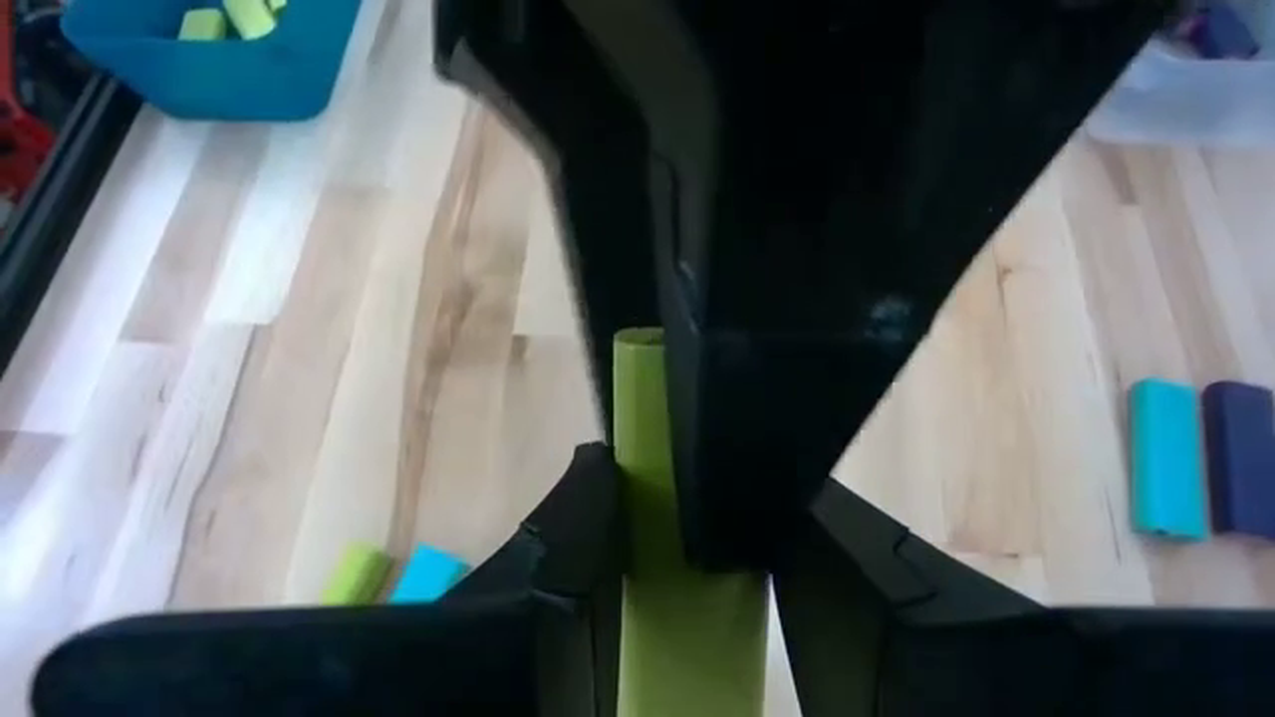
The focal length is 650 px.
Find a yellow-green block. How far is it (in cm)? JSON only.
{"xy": [355, 584], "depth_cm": 28.1}
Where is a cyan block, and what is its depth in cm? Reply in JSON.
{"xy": [1170, 504], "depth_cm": 29.0}
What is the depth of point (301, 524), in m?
0.31
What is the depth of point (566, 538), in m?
0.07
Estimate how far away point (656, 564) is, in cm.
9.5
